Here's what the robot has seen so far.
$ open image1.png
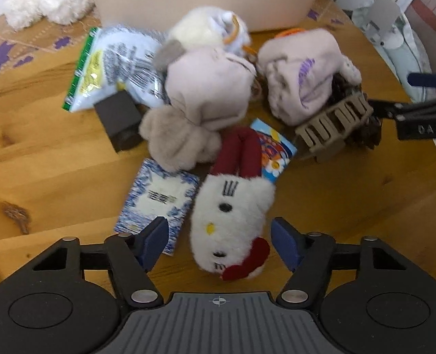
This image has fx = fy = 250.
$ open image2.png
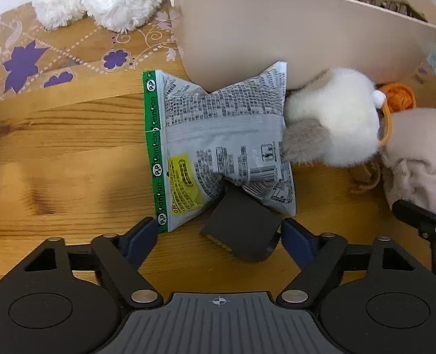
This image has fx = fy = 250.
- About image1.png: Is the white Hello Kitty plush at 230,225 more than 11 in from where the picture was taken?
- no
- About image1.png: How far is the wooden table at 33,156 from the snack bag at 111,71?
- ~5.3 in
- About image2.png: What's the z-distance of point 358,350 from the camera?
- The depth is 1.6 in.
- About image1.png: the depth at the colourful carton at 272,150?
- It's 8.7 in away.
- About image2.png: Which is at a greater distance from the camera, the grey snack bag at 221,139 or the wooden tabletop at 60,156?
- The wooden tabletop is further.
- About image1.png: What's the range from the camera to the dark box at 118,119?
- Maybe 8.1 in.
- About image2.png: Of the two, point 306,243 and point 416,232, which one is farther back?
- Point 416,232 is more distant.
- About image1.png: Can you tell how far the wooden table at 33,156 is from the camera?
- That's 8.8 in.
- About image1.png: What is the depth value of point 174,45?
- Roughly 7.6 in.
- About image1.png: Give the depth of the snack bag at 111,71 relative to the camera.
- That's 7.7 in.
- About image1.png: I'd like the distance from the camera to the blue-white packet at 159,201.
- Estimated at 7.9 in.
